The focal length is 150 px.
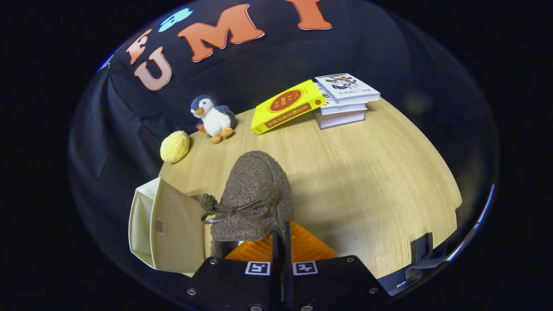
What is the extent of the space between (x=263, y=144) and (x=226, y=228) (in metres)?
0.385

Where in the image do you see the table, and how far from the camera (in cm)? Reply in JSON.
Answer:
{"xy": [371, 175], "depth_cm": 29.6}

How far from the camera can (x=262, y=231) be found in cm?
10.9

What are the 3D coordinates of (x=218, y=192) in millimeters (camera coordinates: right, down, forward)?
(-174, 123, 407)

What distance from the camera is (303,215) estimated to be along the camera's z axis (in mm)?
286

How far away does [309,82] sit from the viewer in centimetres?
48.3

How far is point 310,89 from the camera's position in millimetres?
443

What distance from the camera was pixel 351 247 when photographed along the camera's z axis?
20.4cm

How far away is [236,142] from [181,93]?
22.45 inches

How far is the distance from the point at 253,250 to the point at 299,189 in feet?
0.842

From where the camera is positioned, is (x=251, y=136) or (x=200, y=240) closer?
(x=200, y=240)

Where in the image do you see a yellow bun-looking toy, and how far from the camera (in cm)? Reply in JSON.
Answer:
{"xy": [174, 146], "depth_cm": 55.6}

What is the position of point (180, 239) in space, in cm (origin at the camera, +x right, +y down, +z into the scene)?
(-22.1, 21.1, 22.9)

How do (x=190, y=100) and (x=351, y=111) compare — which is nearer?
(x=351, y=111)

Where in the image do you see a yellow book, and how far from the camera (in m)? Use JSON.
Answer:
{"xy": [286, 106], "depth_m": 0.454}

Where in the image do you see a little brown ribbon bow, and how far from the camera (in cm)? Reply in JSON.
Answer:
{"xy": [234, 211], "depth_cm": 12.5}

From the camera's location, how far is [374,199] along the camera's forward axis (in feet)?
0.838

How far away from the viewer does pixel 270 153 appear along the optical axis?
1.446ft

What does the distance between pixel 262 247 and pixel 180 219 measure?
291 millimetres

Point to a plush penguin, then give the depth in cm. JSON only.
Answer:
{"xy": [213, 116], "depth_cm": 53.4}

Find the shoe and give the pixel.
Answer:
[254, 193]

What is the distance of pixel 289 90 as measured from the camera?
538 mm

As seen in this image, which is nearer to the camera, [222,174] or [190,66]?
[222,174]
